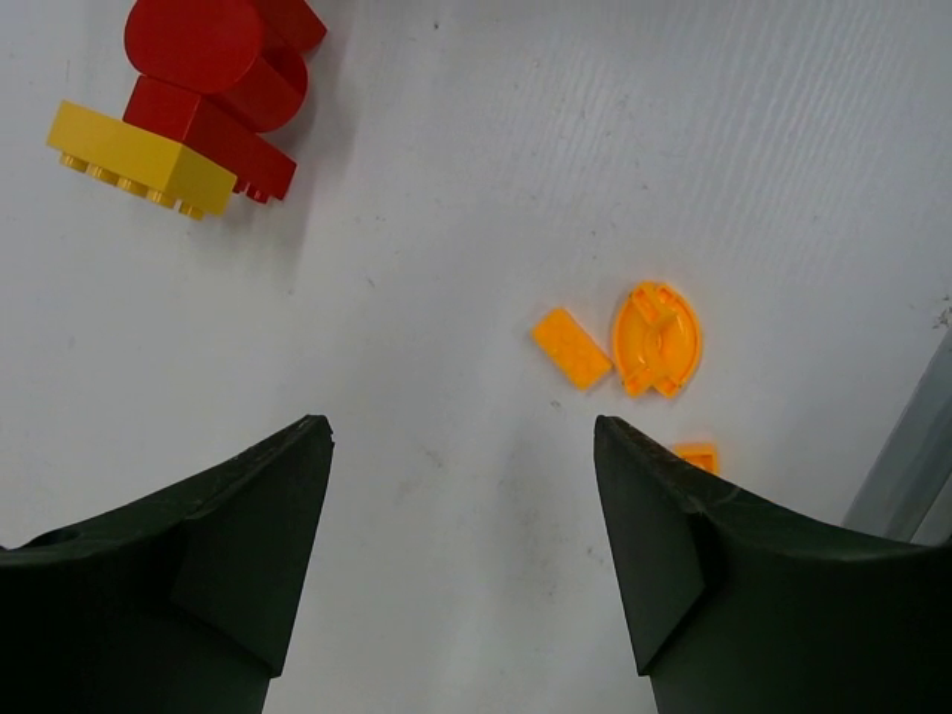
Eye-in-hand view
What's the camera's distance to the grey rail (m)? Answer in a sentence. Its depth is about 0.202 meters.
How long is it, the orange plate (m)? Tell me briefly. Around 0.034 meters long.
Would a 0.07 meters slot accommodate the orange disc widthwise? yep
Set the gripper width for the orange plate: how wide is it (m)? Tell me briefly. Around 0.017 meters, I'd say.
